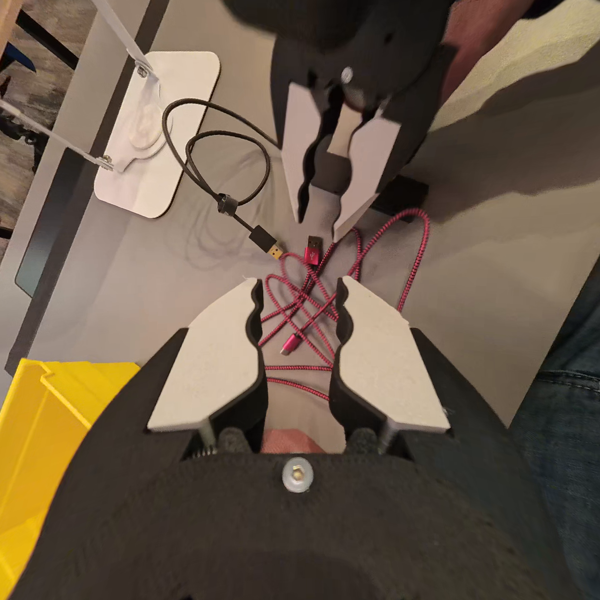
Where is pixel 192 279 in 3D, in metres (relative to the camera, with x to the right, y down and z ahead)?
(-0.129, -0.025, 0.300)

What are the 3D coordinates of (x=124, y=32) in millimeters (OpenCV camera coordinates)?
(-202, -308, 290)

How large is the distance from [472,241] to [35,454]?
0.47 metres

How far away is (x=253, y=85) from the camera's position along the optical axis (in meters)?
0.30

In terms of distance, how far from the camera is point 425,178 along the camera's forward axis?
21.8cm

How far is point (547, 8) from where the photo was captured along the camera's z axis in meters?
0.14

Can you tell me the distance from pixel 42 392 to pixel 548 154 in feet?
1.59

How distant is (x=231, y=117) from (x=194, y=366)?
336 mm

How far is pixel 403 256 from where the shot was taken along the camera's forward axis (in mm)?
218

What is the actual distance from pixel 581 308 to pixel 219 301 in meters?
0.28

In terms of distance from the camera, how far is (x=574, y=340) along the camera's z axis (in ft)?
0.66

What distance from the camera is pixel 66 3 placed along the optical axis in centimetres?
191.7

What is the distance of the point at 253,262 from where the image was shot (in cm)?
27.2

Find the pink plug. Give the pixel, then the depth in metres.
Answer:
(313, 251), 0.239 metres

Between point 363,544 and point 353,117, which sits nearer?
point 363,544

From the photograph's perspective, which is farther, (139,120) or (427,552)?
(139,120)

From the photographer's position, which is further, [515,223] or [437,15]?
[515,223]

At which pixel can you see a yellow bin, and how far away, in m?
(39, 454), 0.266 m

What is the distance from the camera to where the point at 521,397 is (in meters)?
0.18
